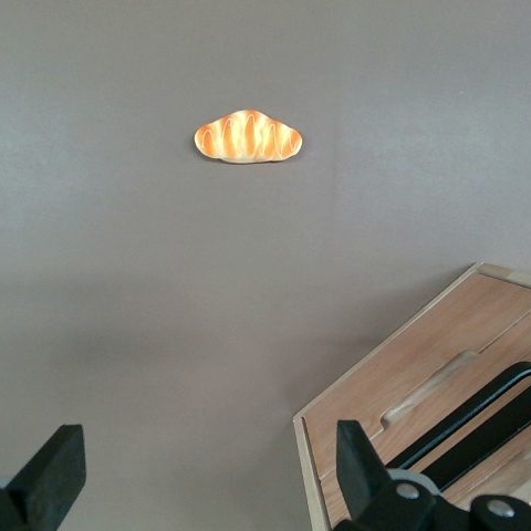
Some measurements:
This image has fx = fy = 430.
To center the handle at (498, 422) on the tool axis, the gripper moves 21.9cm to the right and 9.6cm down.
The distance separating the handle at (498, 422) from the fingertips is 28.9cm.
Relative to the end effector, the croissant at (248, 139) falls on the right.
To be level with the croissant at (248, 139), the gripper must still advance 37.1cm.
